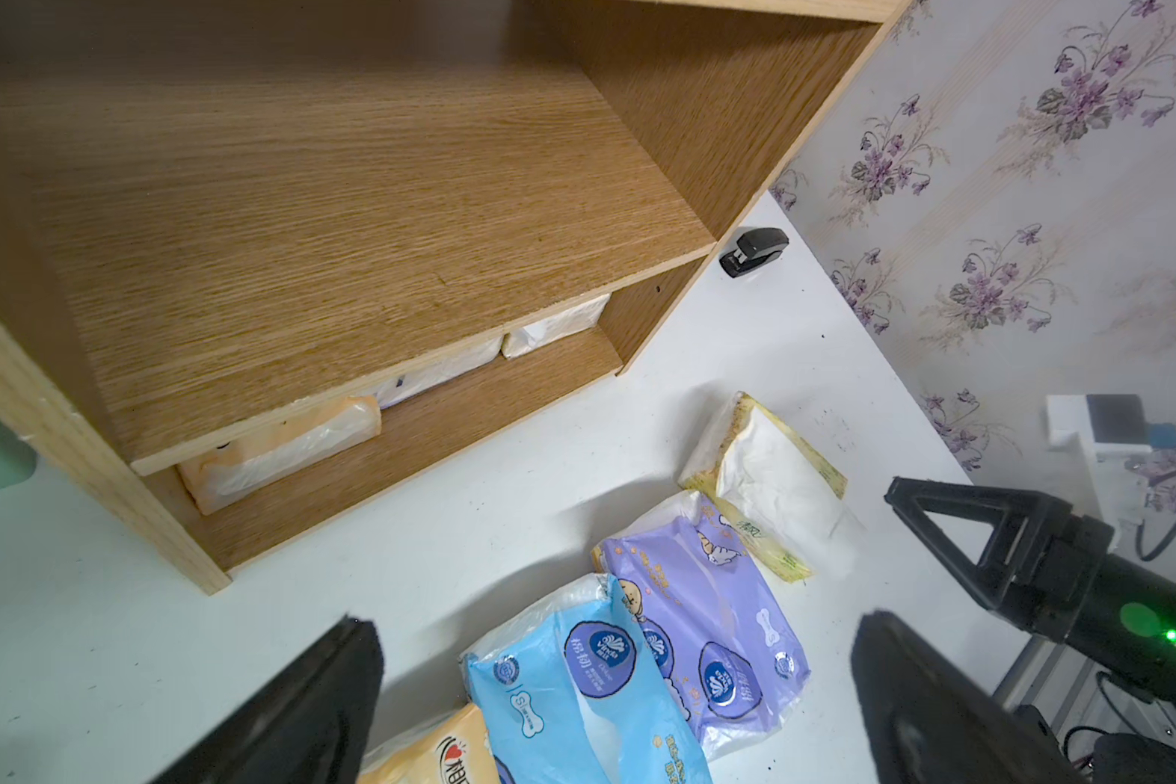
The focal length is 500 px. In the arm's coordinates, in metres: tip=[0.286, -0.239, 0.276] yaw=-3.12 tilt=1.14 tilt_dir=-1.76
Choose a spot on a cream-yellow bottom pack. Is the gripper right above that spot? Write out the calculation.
Cream-yellow bottom pack: at (432, 768)
Where the gripper would land: (435, 706)
Gap right in the image ≈ -0.003 m
Gap up in the image ≈ -0.026 m
Image right, in the arm's axes = (cos(yaw), sin(yaw)) = (cos(-3.12), sin(-3.12)) = (-1.000, -0.022)
Image up, in the arm's axes = (-sin(yaw), cos(yaw)) = (0.022, -1.000)
Move = gap right · image right + gap up · image up = -0.003 · (-1.000, -0.022) + (-0.026) · (0.022, -1.000) = (0.002, 0.026) m
Goal = tip + move = (0.286, -0.239) + (0.002, 0.026) = (0.288, -0.213) m
Length of the move = √(0.002² + 0.026²) = 0.026 m
Lined up (within 0.02 m)? 0.026 ≥ 0.02, so no
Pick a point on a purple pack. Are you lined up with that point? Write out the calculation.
Purple pack: at (721, 641)
Where the gripper would land: (435, 706)
Gap right in the image ≈ 0.166 m
Gap up in the image ≈ 0.032 m
Image right, in the arm's axes = (cos(yaw), sin(yaw)) = (cos(-3.12), sin(-3.12)) = (-1.000, -0.022)
Image up, in the arm's axes = (-sin(yaw), cos(yaw)) = (0.022, -1.000)
Move = gap right · image right + gap up · image up = 0.166 · (-1.000, -0.022) + 0.032 · (0.022, -1.000) = (-0.165, -0.036) m
Goal = tip + move = (0.286, -0.239) + (-0.165, -0.036) = (0.121, -0.275) m
Length of the move = √((-0.165)² + (-0.036)²) = 0.169 m
Lined up (within 0.02 m)? 0.169 ≥ 0.02, so no
